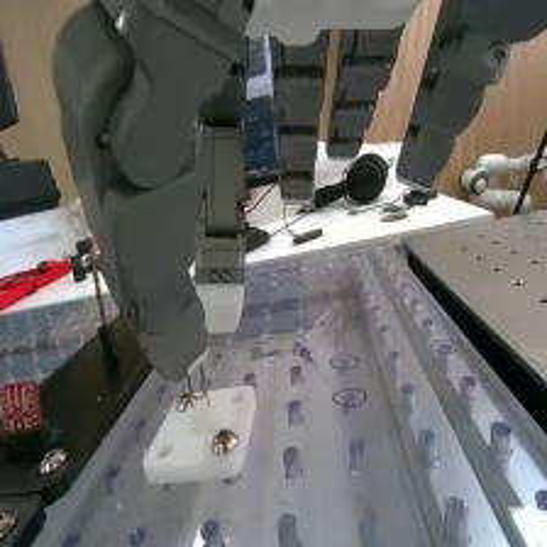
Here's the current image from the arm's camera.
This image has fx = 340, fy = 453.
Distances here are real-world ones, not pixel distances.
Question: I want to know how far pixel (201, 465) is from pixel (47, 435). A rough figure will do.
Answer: about 8 centimetres

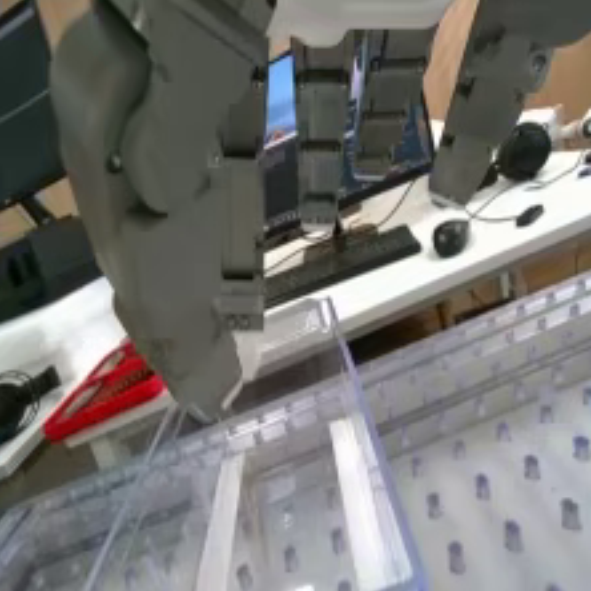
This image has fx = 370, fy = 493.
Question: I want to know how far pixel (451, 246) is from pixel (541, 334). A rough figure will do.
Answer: about 40 centimetres

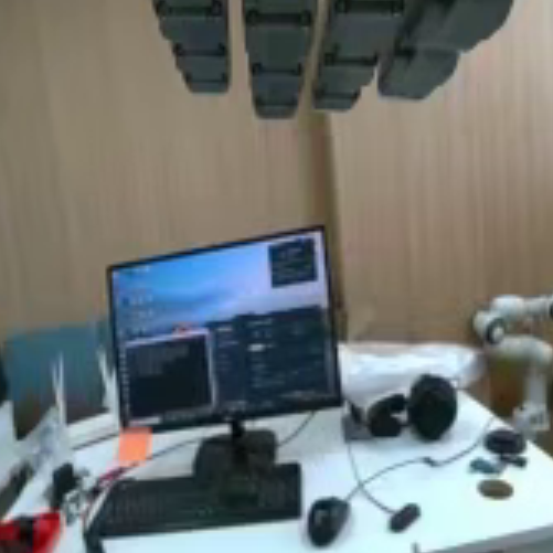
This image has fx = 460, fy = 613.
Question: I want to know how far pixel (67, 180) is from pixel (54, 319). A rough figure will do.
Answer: about 61 centimetres

